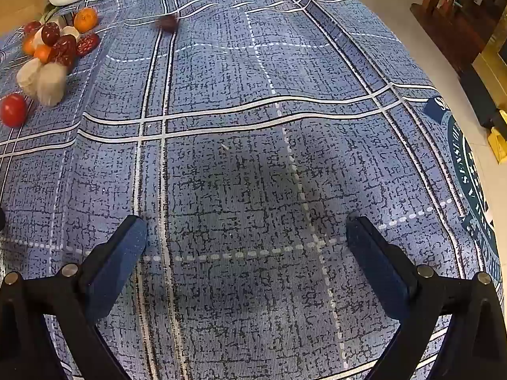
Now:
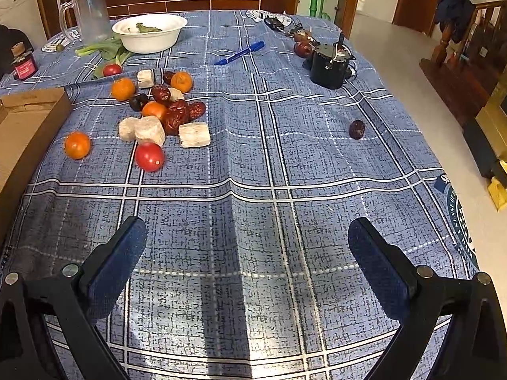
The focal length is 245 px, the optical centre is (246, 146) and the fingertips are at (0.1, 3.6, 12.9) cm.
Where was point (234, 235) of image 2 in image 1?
[67, 191]
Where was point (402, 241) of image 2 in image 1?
[359, 212]
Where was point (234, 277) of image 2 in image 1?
[63, 252]
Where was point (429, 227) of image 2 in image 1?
[417, 183]
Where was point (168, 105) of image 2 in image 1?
[53, 43]
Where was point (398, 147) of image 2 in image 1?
[360, 54]
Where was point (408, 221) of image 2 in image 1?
[372, 174]
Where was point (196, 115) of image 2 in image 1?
[86, 48]
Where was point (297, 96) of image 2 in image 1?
[213, 4]
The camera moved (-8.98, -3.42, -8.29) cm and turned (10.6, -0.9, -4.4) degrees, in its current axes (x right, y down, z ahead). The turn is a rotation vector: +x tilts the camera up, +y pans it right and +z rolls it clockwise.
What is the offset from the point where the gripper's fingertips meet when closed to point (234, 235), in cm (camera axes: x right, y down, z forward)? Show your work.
Match in image 1: (67, 191)
Lens distortion: too large to triangulate
Depth ≈ 18.8 cm
Right of the camera ≈ -1.0 cm
Down from the camera ≈ 7.2 cm
Offset = (right, down, depth) − fingertips = (-1.0, 7.2, 18.8) − (0.1, 3.6, 12.9) = (-1.1, 3.6, 5.9) cm
Is that point where the fingertips would close? no
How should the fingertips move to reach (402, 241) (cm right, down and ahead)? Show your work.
Match in image 1: (359, 212)
Lens distortion: too large to triangulate
Depth ≈ 17.9 cm
Right of the camera ≈ 14.3 cm
Down from the camera ≈ 8.7 cm
Offset = (right, down, depth) − fingertips = (14.3, 8.7, 17.9) − (0.1, 3.6, 12.9) = (14.2, 5.1, 5.0) cm
Is that point where the fingertips would close? no
